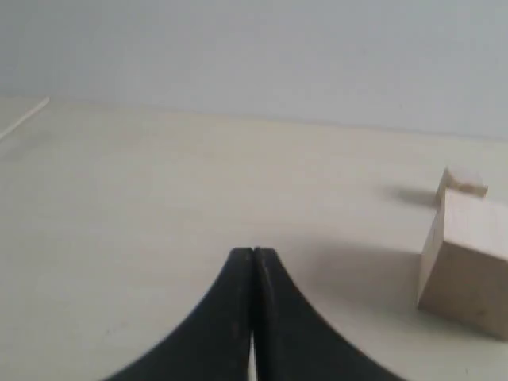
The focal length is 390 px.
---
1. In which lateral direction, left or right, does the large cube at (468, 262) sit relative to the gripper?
right
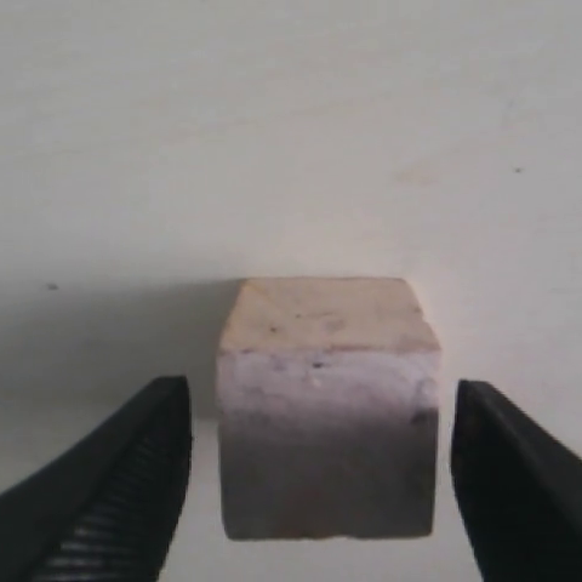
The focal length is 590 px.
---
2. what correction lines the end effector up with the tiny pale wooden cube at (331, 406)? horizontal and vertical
right 0.000 m, up 0.012 m
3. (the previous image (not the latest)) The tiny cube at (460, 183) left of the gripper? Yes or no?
no
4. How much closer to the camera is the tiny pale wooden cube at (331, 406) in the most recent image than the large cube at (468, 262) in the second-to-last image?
0.211 m
